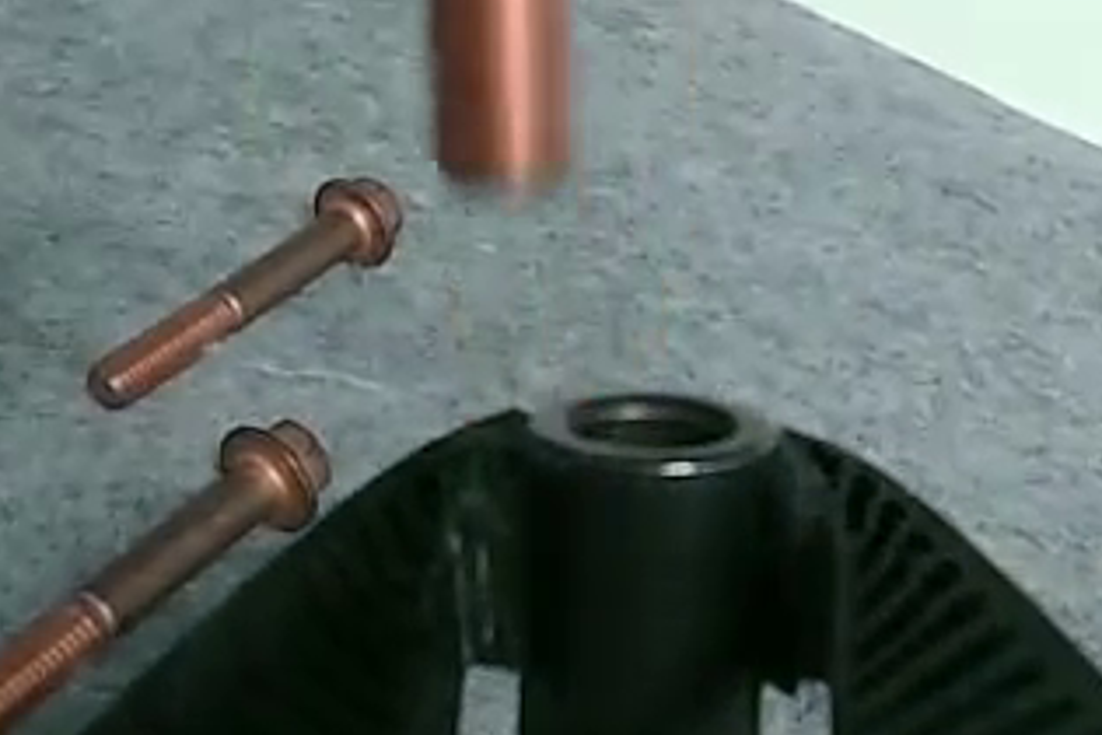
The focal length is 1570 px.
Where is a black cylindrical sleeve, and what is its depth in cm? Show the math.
Pixel: (638, 691)
Endpoints: (525, 660), (759, 665)
Apparent size = √((759 − 525)² + (665 − 660)²) = 234 px
Real size ≈ 1.7 cm
Distance = focal length × real size ÷ apparent size = 1570 × 1.7 ÷ 234 = 11.4 cm
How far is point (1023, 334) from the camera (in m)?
0.385
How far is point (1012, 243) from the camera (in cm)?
41.8
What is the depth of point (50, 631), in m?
0.237
